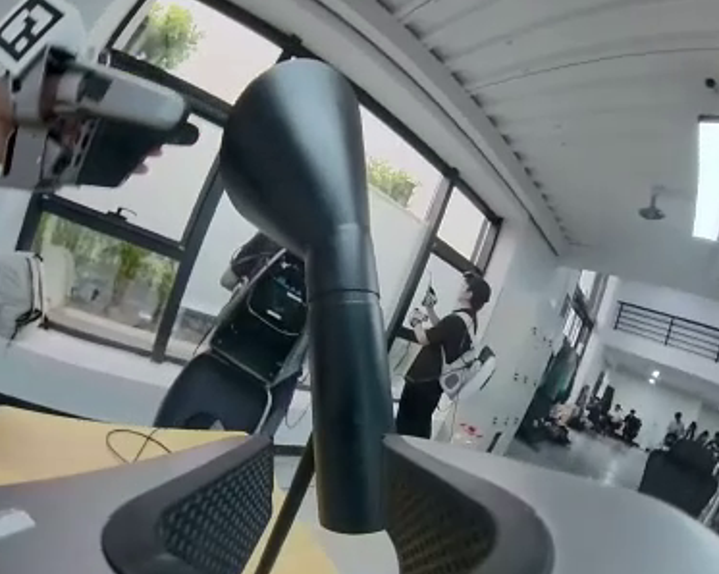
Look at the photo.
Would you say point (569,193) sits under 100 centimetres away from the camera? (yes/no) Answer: No.
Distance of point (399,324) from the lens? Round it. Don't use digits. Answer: Two hundred fifty-six centimetres.
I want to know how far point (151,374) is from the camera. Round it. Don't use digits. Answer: One hundred thirty-nine centimetres.
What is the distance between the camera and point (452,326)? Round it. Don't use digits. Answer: Two hundred centimetres.
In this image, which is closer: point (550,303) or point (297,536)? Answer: Point (297,536).
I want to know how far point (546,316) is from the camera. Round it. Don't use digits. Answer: Two hundred sixty-three centimetres.
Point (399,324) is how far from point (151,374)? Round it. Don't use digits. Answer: One hundred ninety-six centimetres.
